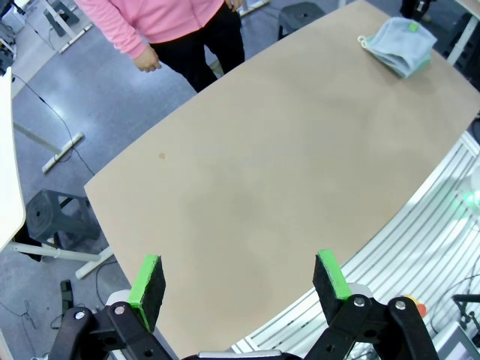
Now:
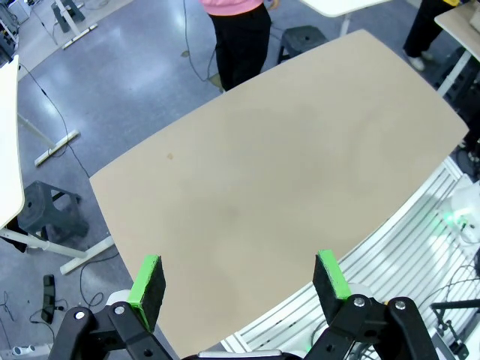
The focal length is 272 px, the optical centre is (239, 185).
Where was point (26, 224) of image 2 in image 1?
[36, 233]
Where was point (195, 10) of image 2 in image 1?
out of view
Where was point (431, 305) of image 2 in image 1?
[453, 297]
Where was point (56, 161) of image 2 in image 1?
[63, 166]
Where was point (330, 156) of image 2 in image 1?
[335, 140]
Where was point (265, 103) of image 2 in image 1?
[259, 87]
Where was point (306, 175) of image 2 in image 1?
[309, 163]
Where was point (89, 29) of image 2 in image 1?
[84, 30]
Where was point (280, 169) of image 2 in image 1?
[280, 159]
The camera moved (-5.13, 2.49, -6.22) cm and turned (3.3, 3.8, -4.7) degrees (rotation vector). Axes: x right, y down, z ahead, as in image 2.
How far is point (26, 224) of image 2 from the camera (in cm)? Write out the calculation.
Same point in image 1: (36, 233)
Lens distortion: too large to triangulate
Depth ≈ 124.5 cm
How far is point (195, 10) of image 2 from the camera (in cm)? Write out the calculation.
Same point in image 1: out of view, so can't triangulate
Depth ≈ 241.5 cm
